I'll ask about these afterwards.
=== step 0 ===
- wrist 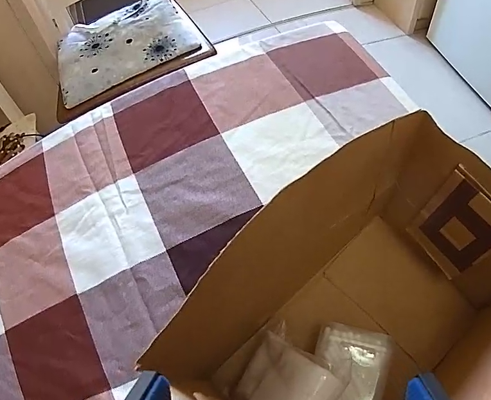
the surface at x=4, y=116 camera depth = 981 millimeters.
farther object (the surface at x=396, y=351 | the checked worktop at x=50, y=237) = The checked worktop at x=50, y=237.
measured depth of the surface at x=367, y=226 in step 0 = 372 millimeters.
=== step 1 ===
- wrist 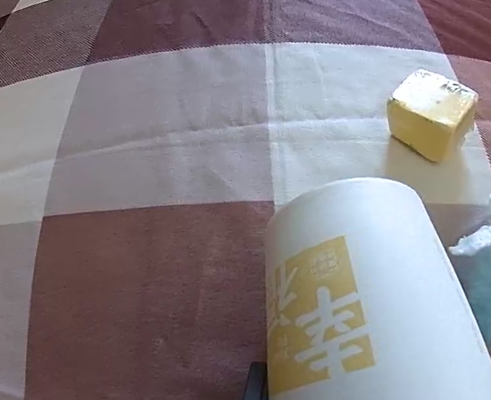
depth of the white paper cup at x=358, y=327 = 80 millimeters.
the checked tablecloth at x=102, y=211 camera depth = 169 millimeters.
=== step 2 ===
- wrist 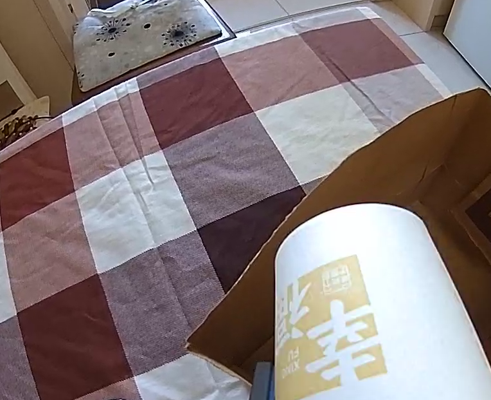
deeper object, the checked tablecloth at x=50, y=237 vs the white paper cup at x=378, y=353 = The checked tablecloth.
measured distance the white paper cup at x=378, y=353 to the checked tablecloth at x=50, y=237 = 389 millimeters.
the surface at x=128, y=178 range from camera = 404 millimeters.
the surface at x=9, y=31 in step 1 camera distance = 261 millimeters.
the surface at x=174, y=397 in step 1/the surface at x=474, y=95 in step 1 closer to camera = The surface at x=174, y=397 in step 1.
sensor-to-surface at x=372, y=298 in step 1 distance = 83 millimeters.
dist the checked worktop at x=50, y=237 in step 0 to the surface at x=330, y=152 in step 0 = 325 millimeters.
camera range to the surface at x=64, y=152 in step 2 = 436 millimeters.
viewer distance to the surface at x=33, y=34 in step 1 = 250 millimeters.
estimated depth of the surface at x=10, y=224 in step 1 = 171 millimeters.
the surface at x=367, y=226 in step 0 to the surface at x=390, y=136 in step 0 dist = 149 millimeters.
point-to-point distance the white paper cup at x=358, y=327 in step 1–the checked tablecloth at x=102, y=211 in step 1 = 128 millimeters.
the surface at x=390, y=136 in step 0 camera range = 242 millimeters.
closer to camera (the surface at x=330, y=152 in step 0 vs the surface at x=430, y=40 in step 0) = The surface at x=330, y=152 in step 0.
